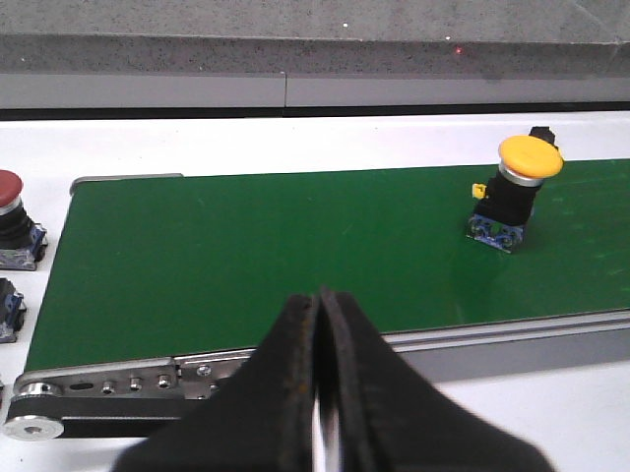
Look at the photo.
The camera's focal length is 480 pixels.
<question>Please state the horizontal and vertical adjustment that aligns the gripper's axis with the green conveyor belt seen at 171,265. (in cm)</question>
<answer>9.0 centimeters left, 6.8 centimeters down</answer>
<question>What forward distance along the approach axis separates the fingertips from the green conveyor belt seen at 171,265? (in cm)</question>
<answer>roughly 18.5 centimeters</answer>
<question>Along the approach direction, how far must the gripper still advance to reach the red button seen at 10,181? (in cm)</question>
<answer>roughly 23.8 centimeters</answer>
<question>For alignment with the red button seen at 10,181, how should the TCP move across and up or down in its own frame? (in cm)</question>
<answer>21.2 centimeters left, 2.6 centimeters down</answer>
